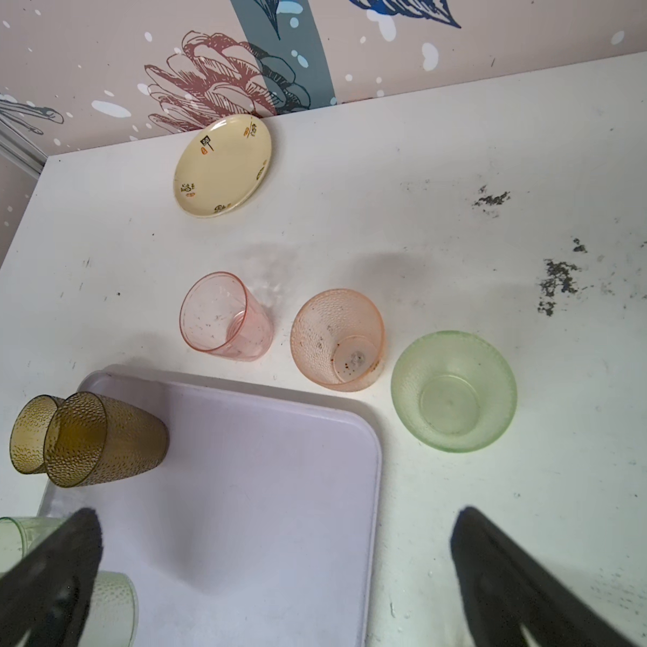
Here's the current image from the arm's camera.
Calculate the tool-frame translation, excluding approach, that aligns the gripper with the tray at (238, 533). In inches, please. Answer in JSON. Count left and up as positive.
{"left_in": 1.5, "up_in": -9.0}

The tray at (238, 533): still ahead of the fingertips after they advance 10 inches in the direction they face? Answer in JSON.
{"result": false}

